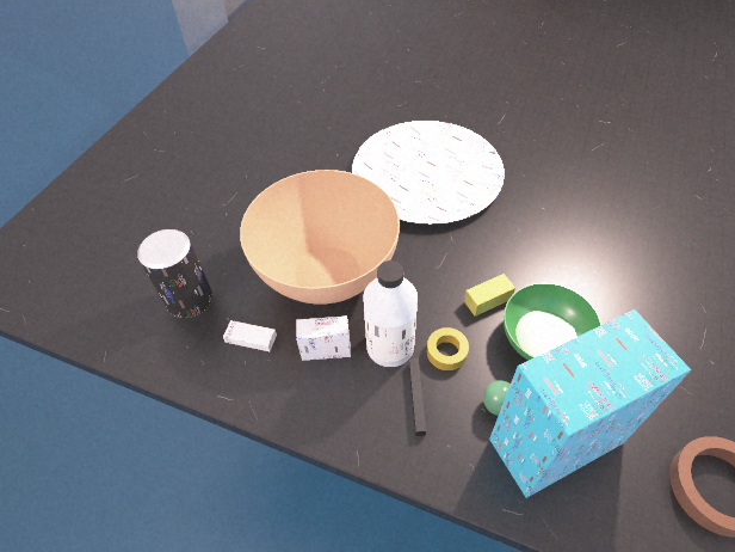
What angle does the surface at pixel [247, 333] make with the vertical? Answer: approximately 90 degrees
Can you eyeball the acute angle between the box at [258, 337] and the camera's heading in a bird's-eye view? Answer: approximately 73 degrees
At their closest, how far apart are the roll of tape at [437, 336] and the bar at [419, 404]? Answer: approximately 1.6 cm
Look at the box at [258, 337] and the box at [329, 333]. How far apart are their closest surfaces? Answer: approximately 3.8 cm
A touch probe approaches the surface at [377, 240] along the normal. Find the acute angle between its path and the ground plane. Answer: approximately 34 degrees
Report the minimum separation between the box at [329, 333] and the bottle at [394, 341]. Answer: approximately 2.2 cm
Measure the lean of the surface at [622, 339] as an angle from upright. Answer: approximately 90 degrees
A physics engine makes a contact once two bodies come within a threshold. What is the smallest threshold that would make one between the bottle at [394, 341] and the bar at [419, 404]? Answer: approximately 0.5 cm
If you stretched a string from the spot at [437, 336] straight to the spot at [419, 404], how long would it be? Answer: approximately 9.9 cm
